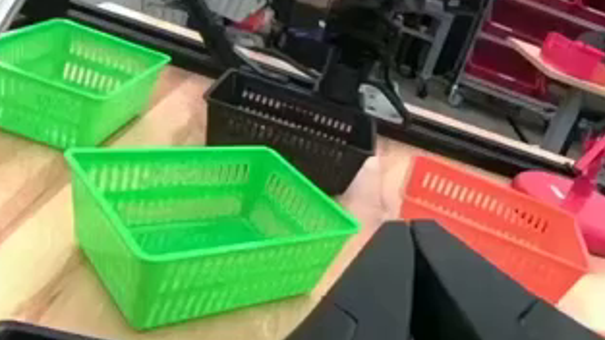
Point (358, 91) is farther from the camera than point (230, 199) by 0.283 m.
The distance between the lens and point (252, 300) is 0.374 m.
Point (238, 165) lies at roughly 0.448 m from the camera.
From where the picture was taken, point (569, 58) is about 2.474 m away.
